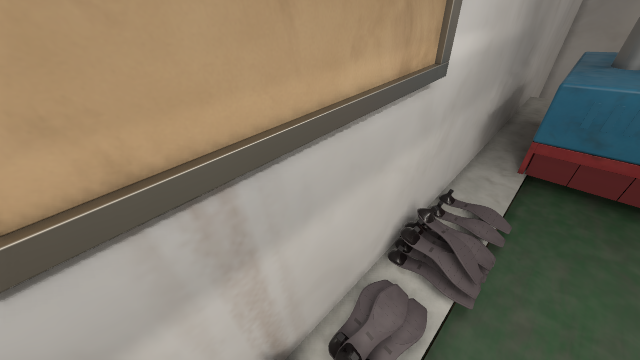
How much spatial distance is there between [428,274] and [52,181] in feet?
2.484

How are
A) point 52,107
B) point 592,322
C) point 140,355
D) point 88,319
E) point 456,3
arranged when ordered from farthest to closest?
point 592,322
point 456,3
point 140,355
point 88,319
point 52,107

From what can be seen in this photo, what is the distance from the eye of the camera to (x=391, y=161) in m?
0.543

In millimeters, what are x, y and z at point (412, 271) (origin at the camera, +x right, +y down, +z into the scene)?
(272, 269, 695)

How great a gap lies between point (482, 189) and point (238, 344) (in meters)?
1.024

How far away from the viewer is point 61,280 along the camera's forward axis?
0.195 metres

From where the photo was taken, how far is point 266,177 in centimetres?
30.4

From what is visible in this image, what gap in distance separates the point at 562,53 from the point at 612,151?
1871 mm

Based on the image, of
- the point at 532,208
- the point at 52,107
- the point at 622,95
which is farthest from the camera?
the point at 532,208

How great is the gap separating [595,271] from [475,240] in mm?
376

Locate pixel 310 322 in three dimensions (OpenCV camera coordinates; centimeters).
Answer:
(-2.3, 34.2, 56.7)

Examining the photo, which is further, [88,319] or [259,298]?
[259,298]

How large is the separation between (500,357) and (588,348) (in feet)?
0.703

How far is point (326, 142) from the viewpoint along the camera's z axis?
0.360 meters

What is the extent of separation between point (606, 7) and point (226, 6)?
2.930 m

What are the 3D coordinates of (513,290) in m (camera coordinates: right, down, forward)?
(0.568, 0.324, 0.694)

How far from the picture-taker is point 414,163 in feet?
2.127

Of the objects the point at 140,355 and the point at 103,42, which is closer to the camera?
the point at 103,42

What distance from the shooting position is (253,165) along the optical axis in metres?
0.253

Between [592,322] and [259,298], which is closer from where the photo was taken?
[259,298]

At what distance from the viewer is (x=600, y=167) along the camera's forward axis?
85.4 cm

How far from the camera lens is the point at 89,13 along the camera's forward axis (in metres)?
0.144

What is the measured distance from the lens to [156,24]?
16.7cm
